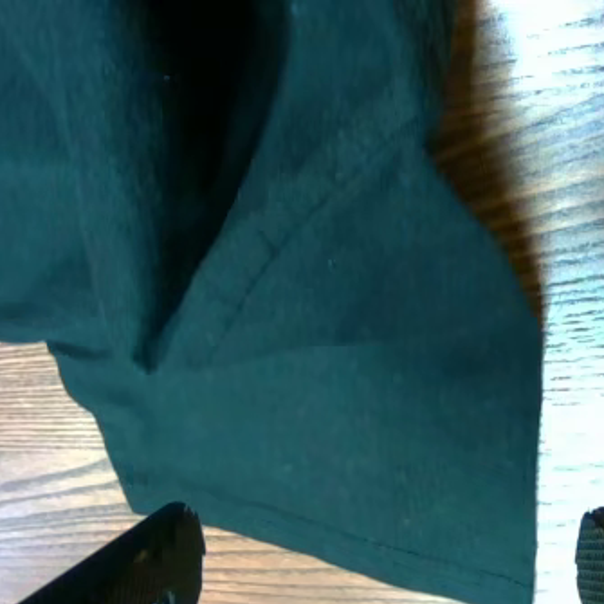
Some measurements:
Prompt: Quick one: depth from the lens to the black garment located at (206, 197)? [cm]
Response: ~15.0 cm.

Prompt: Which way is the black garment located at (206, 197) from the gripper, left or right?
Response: Left.

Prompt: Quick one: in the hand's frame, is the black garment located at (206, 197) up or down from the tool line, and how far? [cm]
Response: Up 3.8 cm.

